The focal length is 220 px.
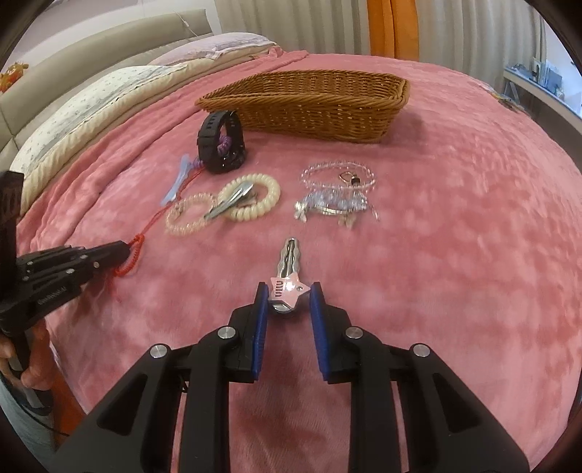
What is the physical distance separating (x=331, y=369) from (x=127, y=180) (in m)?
0.36

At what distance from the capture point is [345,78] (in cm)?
29.7

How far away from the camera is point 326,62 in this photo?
73.3 cm

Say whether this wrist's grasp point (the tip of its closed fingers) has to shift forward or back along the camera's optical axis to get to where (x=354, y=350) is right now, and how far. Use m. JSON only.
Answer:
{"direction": "back", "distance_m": 0.058}

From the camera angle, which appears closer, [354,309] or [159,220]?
[354,309]

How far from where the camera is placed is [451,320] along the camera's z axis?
0.322 ft

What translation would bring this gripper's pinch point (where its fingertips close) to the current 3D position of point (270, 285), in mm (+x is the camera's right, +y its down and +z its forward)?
(-13, -7, 3)

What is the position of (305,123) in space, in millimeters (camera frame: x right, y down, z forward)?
(17, -130, 235)

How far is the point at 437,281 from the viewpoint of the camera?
0.12 meters

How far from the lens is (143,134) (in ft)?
1.30

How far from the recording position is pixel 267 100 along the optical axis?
212 mm

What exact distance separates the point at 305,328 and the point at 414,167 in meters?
0.18

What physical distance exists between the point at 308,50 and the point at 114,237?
6.888 feet

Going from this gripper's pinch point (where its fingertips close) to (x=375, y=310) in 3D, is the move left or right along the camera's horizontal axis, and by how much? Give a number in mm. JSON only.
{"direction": "right", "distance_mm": 46}

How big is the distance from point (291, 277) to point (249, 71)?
879mm

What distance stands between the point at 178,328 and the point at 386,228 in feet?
0.51

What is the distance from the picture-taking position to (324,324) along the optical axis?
8.6 cm

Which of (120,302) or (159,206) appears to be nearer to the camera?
(120,302)

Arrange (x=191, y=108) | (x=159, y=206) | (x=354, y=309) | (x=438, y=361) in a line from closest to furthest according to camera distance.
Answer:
(x=438, y=361), (x=354, y=309), (x=159, y=206), (x=191, y=108)

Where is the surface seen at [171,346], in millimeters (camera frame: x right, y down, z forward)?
(-73, 68, 113)

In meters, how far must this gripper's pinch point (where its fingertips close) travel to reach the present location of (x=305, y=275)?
0.02

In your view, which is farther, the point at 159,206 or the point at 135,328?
the point at 159,206

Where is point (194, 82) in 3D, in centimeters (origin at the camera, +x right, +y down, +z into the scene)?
(-34.2, -55.1, 60.6)

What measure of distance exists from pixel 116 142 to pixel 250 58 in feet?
2.91

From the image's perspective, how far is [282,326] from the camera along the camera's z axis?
4.57 inches

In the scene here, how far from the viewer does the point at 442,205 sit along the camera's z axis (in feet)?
0.51

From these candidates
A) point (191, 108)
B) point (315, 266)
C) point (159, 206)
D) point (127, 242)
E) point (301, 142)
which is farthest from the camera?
point (191, 108)
